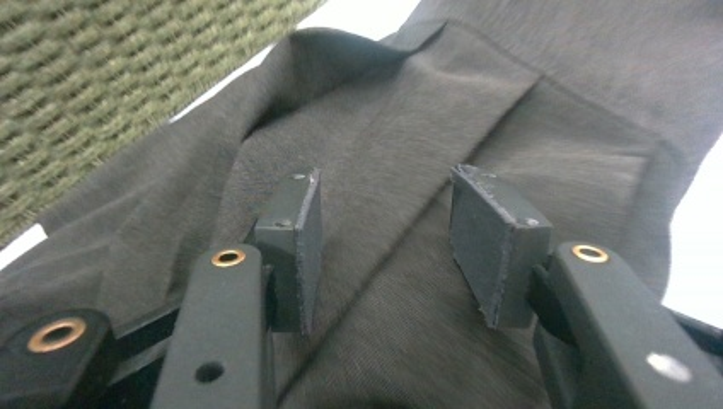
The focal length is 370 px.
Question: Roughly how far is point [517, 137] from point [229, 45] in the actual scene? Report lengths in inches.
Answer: 10 in.

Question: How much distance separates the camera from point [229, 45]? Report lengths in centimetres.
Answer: 31 cm.

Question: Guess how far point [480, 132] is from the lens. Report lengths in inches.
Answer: 6 in.

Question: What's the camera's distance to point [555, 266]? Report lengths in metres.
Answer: 0.07 m.

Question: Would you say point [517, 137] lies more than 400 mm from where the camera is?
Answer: No.

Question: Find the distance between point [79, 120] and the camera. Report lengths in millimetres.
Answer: 251 mm.

